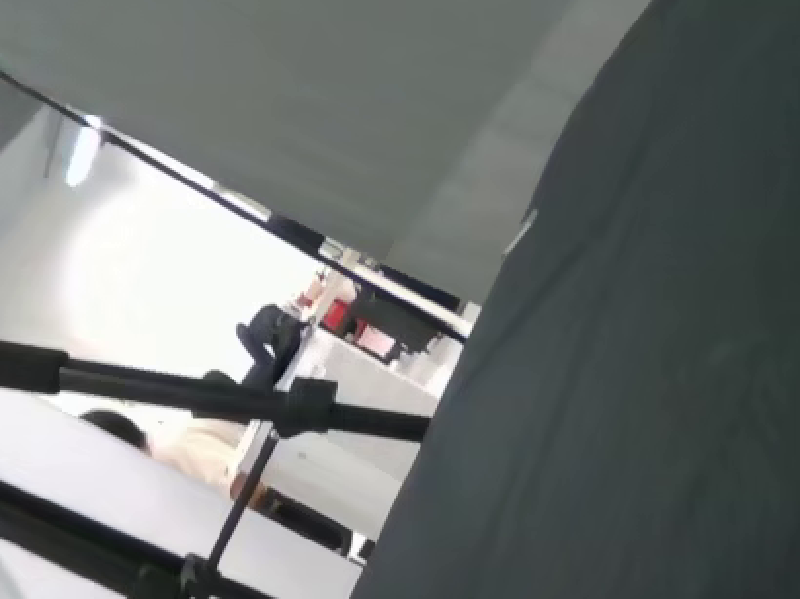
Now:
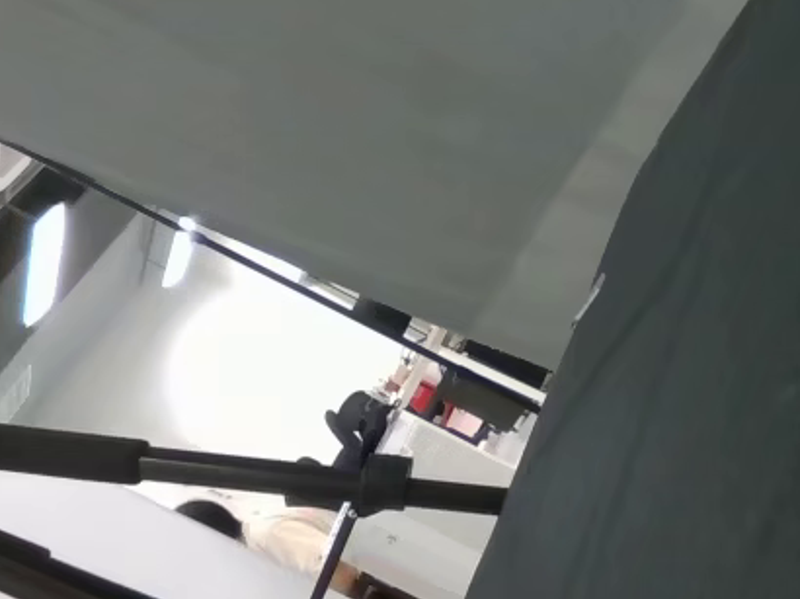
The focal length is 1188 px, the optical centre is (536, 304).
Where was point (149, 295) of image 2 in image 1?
[52, 192]
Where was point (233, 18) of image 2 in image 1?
out of view
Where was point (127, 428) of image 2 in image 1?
[30, 331]
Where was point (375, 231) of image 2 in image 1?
[302, 149]
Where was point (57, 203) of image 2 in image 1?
out of view
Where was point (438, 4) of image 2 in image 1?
out of view
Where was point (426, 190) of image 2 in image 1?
[356, 111]
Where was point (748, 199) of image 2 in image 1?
[688, 155]
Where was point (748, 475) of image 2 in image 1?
[680, 428]
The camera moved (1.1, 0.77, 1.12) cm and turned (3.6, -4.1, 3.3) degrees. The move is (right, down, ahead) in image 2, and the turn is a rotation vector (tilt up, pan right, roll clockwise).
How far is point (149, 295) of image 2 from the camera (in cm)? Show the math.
In image 1: (52, 192)
Lens distortion: small
Without the rotation = (52, 192) rotated by (-3.6, 4.1, -3.3) degrees = (146, 294)
Shift in x = 146 − 149 = -3 px, too small to triangulate
Depth ≈ 750.8 cm
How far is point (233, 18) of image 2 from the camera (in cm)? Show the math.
In image 1: out of view, so can't triangulate
Depth ≈ 130.1 cm
